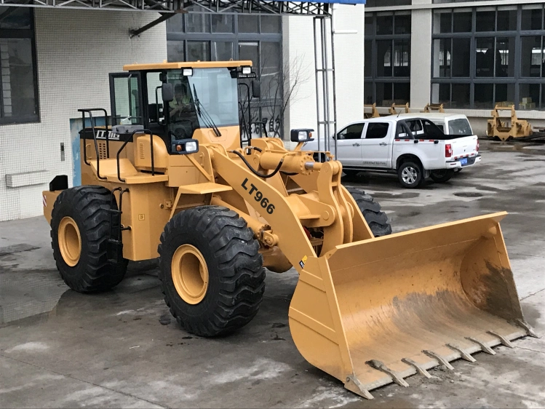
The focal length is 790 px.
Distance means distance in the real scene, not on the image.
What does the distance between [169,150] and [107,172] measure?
3.01 feet

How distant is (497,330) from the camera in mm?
7905

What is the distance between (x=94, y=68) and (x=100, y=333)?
866 cm

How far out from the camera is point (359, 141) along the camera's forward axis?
63.5ft

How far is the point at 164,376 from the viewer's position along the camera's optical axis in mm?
7051

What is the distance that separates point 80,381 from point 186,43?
42.4 feet

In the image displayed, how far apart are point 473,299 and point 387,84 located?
85.0 ft

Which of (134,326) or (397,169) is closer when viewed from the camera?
(134,326)

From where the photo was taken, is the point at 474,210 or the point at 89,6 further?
the point at 474,210

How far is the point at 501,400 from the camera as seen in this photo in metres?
6.49

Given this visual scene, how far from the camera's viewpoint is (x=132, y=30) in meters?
16.2

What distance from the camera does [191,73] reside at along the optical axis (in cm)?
931

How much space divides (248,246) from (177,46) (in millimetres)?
11740

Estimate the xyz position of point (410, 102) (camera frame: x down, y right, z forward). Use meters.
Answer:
(-4.15, 5.66, 32.25)

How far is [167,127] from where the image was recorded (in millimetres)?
9376

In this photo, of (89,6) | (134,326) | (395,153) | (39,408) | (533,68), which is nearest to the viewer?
(39,408)

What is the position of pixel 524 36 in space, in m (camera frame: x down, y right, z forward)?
(-6.31, 9.50, 29.67)

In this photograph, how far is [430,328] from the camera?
7.73 metres

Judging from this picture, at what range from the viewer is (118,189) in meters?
9.48

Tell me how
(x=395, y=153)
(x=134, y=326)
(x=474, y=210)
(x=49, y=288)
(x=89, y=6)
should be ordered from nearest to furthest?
(x=134, y=326) → (x=49, y=288) → (x=89, y=6) → (x=474, y=210) → (x=395, y=153)

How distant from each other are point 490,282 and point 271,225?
2.34 meters

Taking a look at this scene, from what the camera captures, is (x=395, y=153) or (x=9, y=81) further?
(x=395, y=153)

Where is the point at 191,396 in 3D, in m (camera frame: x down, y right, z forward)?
(1.61, -0.68, 6.61)
